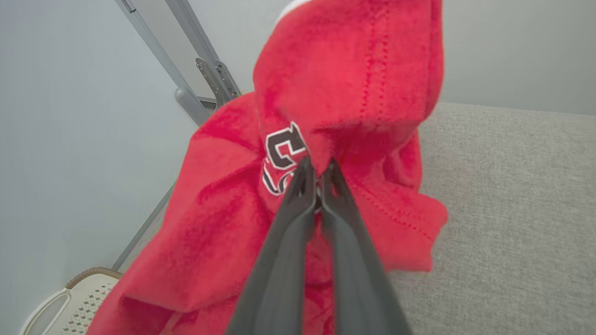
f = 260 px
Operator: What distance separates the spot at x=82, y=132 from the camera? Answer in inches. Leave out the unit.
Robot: 18.6
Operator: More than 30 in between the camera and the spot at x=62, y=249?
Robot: No
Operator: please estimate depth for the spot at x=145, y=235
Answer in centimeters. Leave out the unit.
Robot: 61.9
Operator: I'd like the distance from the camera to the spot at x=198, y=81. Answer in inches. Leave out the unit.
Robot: 26.8
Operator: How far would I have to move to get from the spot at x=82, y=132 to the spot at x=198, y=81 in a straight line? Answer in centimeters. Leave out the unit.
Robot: 29.4
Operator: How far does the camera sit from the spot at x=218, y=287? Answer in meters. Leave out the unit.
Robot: 0.127
